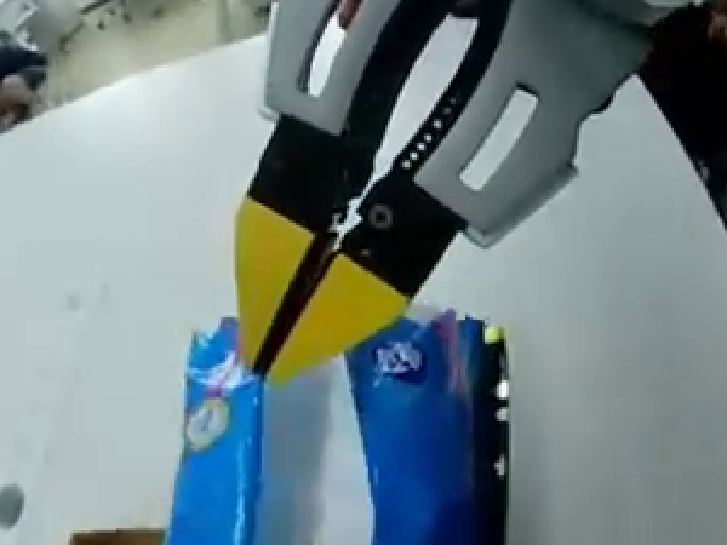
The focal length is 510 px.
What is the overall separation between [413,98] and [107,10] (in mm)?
4272

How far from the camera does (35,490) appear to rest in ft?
1.073

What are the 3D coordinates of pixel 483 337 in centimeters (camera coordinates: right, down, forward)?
(7.5, 3.8, 31.0)

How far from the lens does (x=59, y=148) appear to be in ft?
2.229

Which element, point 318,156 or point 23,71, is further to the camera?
point 23,71

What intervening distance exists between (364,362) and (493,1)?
10.6 cm

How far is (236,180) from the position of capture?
0.505 meters

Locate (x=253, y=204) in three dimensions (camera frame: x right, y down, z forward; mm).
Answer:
(-26, -16, 121)

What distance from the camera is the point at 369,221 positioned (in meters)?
0.116

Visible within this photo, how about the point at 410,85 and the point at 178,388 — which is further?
the point at 410,85

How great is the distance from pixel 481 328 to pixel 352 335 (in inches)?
7.93

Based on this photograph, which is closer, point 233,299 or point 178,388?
point 178,388

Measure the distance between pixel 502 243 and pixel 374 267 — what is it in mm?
291

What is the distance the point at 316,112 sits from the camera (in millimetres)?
114

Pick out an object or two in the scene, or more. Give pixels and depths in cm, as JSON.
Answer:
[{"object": "white round table", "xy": [93, 289], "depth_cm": 45.7}, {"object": "small round fitting", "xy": [6, 502], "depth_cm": 32.3}]

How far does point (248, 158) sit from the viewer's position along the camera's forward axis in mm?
524

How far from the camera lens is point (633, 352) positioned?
31.2cm

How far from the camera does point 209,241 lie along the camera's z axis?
458 mm
